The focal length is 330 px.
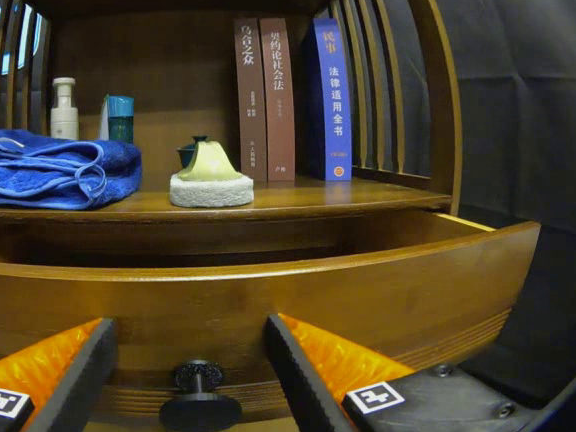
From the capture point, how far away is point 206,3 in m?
0.464

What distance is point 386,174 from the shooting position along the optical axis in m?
0.427

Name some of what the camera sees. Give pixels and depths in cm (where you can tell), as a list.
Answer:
- countertop [323,200]: 29.6 cm
- folded blue towel [42,171]: 21.5 cm
- white sponge [211,190]: 26.2 cm
- drawer [192,299]: 13.5 cm
- dark knob [197,396]

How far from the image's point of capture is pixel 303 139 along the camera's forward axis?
1.743ft

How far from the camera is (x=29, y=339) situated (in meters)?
0.113

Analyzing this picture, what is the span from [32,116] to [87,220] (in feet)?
1.178

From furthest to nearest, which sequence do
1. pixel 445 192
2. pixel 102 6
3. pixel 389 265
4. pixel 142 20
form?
1. pixel 142 20
2. pixel 102 6
3. pixel 445 192
4. pixel 389 265

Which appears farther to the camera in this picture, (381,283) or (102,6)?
(102,6)

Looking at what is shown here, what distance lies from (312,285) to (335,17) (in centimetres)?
53.9

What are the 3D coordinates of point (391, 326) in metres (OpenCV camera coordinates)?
(0.064, 0.072, 0.175)

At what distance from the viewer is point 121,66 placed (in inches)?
18.55

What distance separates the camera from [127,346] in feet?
0.425

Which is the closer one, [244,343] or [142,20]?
[244,343]

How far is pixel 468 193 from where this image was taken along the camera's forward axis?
79.2 centimetres

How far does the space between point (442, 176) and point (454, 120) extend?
68 mm

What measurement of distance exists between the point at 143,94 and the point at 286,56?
27.1 cm

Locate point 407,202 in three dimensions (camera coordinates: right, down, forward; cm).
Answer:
(11.6, -1.2, 30.1)

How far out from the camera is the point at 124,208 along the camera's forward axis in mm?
246
